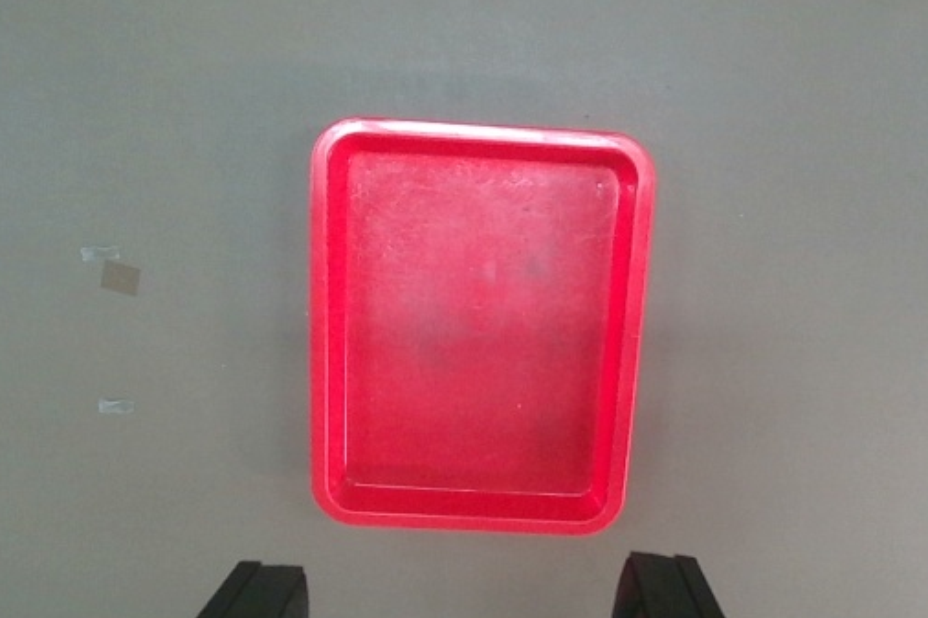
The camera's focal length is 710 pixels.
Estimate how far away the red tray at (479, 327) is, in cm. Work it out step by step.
Physical size ≈ 32.7 cm
Edge pixels: (465, 529), (485, 127)
Size in the image = √((485 − 465)² + (529 − 127)²) = 402 px
Depth = focal length × physical size ÷ size in the image = 710 × 32.7 ÷ 402 = 57.8 cm
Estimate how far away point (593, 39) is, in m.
0.551
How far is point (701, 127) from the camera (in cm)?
56.6
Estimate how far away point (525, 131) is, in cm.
54.5
